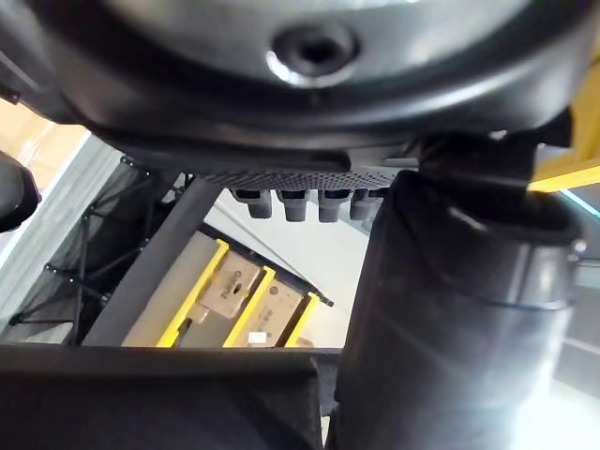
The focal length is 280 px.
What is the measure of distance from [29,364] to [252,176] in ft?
0.285

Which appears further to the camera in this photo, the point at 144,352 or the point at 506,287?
the point at 144,352

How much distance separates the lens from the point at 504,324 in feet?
0.165

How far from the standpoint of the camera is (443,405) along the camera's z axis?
5.7 cm

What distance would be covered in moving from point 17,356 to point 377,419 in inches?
4.15

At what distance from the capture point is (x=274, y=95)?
46 mm

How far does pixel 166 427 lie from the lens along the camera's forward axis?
8.8cm

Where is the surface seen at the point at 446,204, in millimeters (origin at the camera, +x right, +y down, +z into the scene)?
(25, -7, 52)

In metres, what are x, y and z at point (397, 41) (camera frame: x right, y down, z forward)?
(0.012, -0.028, 0.040)

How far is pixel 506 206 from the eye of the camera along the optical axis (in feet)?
0.164

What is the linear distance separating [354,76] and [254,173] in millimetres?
39

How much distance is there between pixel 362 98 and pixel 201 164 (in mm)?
37

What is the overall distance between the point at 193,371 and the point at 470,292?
0.087 meters

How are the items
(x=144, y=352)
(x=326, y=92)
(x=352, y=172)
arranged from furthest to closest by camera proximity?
1. (x=144, y=352)
2. (x=352, y=172)
3. (x=326, y=92)

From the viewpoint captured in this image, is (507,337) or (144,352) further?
(144,352)

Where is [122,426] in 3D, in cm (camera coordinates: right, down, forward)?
(-5.8, 5.6, 8.5)

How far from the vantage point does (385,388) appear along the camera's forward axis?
0.203ft

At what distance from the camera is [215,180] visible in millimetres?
84

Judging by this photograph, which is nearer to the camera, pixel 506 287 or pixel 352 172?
pixel 506 287

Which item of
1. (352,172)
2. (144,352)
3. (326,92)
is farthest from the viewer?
(144,352)

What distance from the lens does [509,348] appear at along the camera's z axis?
51 mm

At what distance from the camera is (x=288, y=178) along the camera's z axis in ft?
0.276

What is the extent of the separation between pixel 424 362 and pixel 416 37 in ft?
0.183
